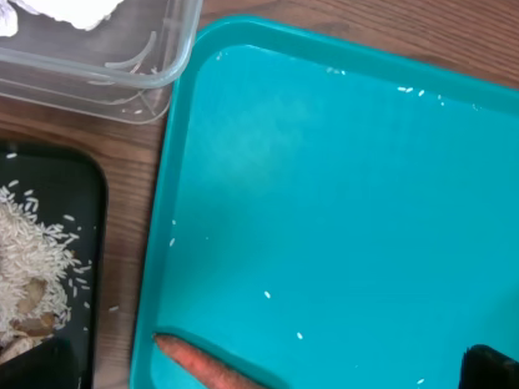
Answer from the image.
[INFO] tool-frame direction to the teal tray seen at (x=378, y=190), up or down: down
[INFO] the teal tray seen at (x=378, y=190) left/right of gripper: right
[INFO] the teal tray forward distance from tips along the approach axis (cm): 22.8
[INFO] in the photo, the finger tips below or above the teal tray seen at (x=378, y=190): below
